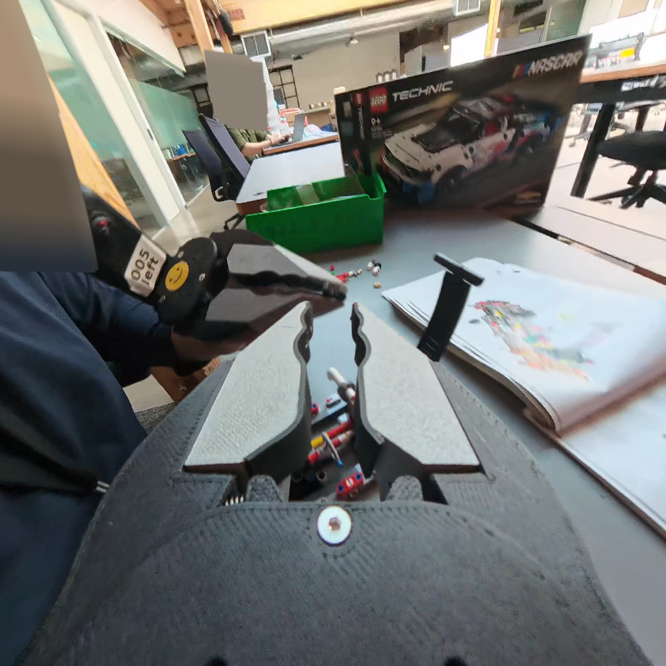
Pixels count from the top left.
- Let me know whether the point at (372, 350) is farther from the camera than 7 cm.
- Yes
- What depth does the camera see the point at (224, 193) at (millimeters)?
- Approximately 3113 mm
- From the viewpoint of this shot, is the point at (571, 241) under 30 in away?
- Yes
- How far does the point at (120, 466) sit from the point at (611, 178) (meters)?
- Approximately 3.607 m
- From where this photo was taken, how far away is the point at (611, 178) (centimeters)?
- Approximately 236.2 cm
